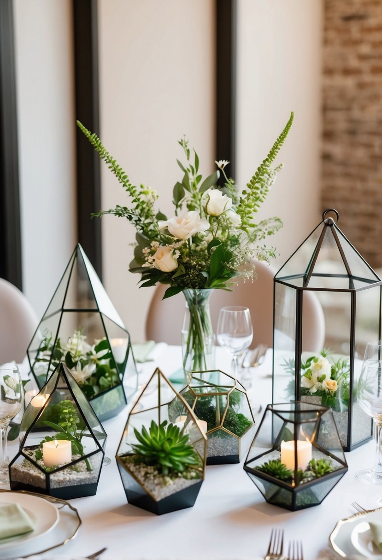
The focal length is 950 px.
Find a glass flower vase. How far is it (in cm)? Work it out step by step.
Location: (197, 332)
Edges: (196, 288), (197, 370)
Size in the image = sqrt((197 - 196)^2 + (370 - 288)^2) = 82 px
Real size ≈ 15.3 cm
Distance = focal length * real size / size in the image = 950 * 15.3 / 82 = 177.3 cm
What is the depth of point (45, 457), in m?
1.448
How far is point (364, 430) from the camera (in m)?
1.618
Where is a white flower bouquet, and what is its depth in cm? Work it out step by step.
Location: (198, 231)
Edges: (185, 368), (187, 142)
Size in the image = sqrt((187 - 185)^2 + (368 - 142)^2) = 226 px
Real size ≈ 41.2 cm
Distance = focal length * real size / size in the image = 950 * 41.2 / 226 = 173.2 cm
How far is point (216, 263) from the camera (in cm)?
166.8
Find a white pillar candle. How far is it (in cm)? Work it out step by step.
Location: (300, 453)
Edges: (281, 453), (311, 454)
Size in the image = sqrt((311 - 281)^2 + (454 - 453)^2) = 30 px
Real size ≈ 4.4 cm
Distance = focal length * real size / size in the image = 950 * 4.4 / 30 = 139.3 cm
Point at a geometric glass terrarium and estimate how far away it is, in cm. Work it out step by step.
Location: (341, 321)
Edges: (324, 212), (344, 449)
Size in the image = sqrt((344 - 324)^2 + (449 - 212)^2) = 238 px
Real size ≈ 40.6 cm
Distance = focal length * real size / size in the image = 950 * 40.6 / 238 = 162.1 cm
